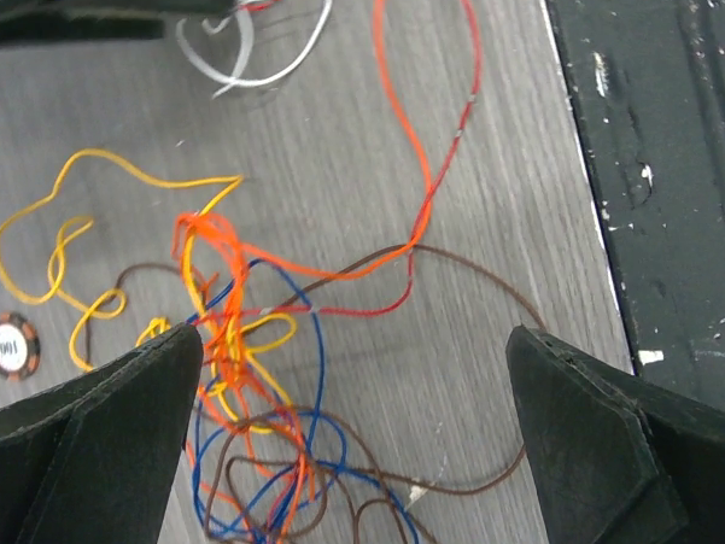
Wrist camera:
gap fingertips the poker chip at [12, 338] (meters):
0.251
